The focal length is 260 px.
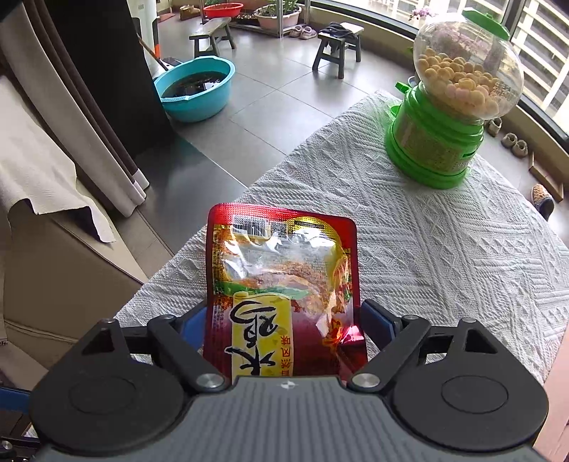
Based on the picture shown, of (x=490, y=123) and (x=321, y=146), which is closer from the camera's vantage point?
(x=321, y=146)

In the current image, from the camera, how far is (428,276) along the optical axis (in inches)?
6.48

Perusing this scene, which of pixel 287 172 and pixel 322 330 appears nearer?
pixel 322 330

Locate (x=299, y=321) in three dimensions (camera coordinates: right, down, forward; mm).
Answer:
(5, 36, 114)

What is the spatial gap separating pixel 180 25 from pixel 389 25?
186.1 centimetres

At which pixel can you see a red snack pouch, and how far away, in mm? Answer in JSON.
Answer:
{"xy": [281, 270], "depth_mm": 125}

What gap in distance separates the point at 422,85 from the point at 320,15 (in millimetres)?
1869

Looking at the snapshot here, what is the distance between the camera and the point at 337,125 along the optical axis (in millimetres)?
209

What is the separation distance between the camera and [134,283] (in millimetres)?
519

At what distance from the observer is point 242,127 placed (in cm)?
97.9

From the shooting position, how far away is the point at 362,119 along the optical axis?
0.217m

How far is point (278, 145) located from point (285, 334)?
2.997ft

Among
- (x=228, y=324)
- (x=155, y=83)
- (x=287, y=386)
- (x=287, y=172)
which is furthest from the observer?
(x=155, y=83)

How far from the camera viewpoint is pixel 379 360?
0.065 metres

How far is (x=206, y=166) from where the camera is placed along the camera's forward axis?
878 millimetres

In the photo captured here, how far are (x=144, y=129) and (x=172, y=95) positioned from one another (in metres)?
0.291

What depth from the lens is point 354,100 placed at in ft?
3.535

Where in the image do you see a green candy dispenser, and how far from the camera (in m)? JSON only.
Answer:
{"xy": [448, 117], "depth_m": 0.150}

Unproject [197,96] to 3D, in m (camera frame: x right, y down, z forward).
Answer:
(-0.334, -0.533, 0.837)

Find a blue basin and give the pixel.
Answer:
[196, 89]
